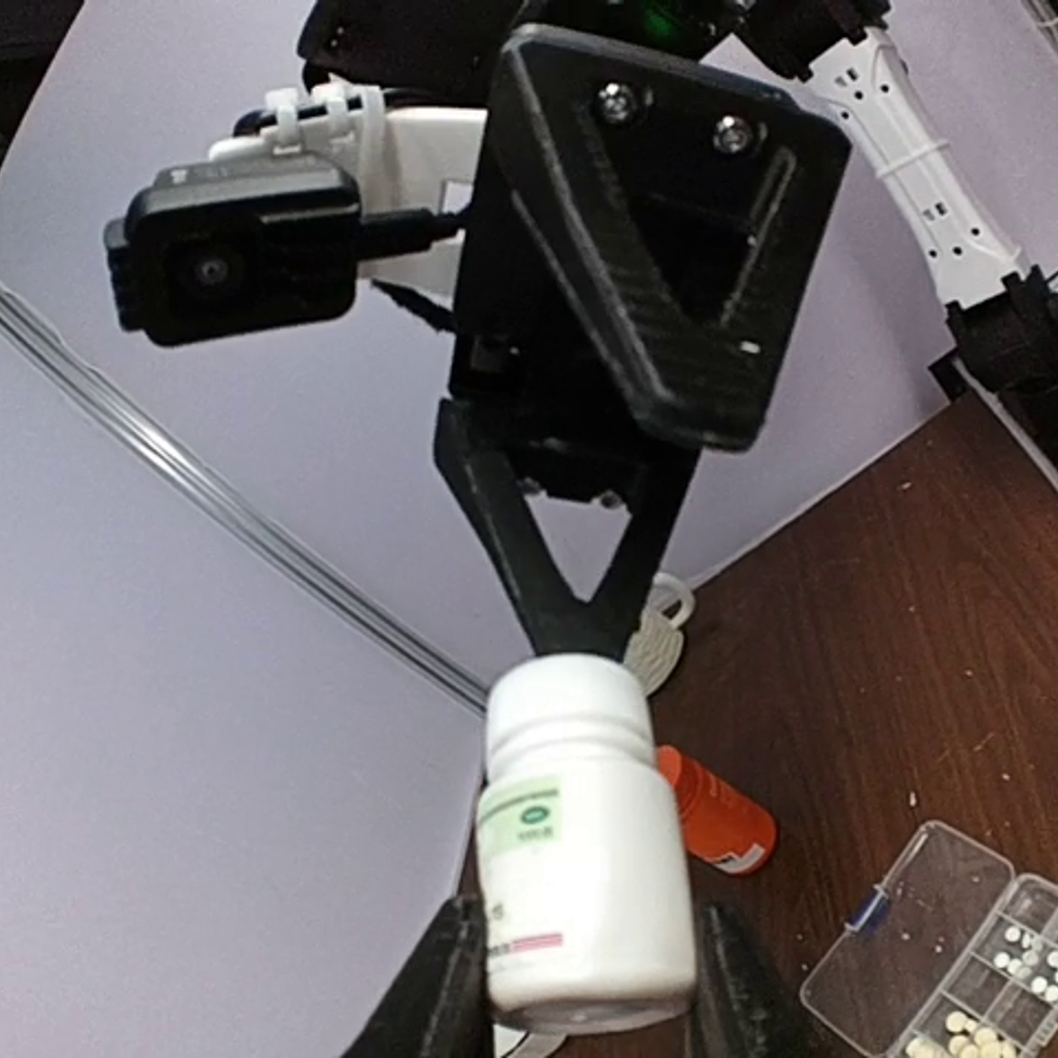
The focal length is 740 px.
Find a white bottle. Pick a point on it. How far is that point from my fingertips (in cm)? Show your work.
Where the fingertips would meet: at (591, 936), depth ≈ 9.3 cm
White bottle: at (587, 849), depth ≈ 8.5 cm
Forward = object depth − fingertip depth = 8.5 − 9.3 = -0.8 cm
Right of the fingertips ≈ -0.1 cm
Down from the fingertips ≈ -1.7 cm
Straight-line distance = √(forward² + right² + down²) = √((-0.8)² + (-0.1)² + (-1.7)²) = 1.9 cm
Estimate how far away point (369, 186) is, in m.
0.148
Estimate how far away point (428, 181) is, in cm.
15.1
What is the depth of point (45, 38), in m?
1.773
